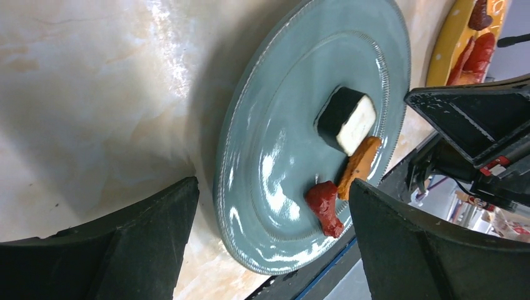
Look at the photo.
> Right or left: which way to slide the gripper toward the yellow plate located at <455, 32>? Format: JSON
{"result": "right"}
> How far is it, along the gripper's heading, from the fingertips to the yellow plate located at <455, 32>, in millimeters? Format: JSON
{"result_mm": 213}
